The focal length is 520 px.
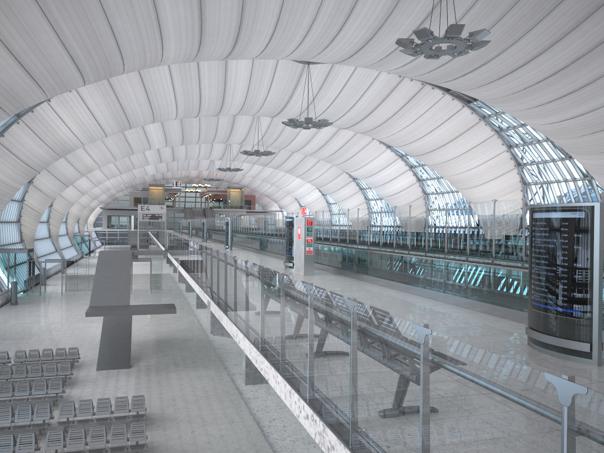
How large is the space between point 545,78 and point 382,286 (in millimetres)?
25016

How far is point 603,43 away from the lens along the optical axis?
2923 centimetres

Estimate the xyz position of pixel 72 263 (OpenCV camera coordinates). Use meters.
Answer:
(-20.48, 3.35, 46.76)

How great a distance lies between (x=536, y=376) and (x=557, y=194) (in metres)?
51.7

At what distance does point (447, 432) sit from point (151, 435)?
51.2ft

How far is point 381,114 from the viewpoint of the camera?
4781 cm

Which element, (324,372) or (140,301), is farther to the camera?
(140,301)

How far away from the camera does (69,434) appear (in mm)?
14277

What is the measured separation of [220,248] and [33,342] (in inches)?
464

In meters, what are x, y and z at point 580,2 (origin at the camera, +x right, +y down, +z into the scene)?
(14.37, -11.58, 26.98)

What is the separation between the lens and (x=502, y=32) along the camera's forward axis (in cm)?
2884

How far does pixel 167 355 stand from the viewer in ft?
85.0

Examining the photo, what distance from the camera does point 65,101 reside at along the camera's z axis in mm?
37854

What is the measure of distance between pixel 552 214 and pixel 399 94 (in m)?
40.7

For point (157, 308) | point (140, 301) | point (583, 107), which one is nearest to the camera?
point (157, 308)

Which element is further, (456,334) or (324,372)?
(456,334)

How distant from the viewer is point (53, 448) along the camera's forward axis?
1402 cm

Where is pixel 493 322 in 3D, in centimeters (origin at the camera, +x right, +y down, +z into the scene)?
(318, 159, 870)

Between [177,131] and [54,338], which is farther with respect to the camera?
[177,131]

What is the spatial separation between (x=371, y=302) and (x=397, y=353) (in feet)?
25.5

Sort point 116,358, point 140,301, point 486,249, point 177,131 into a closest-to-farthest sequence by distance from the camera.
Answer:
point 486,249, point 116,358, point 140,301, point 177,131

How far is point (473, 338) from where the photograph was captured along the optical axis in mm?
7437

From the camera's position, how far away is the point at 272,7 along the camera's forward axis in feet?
84.0
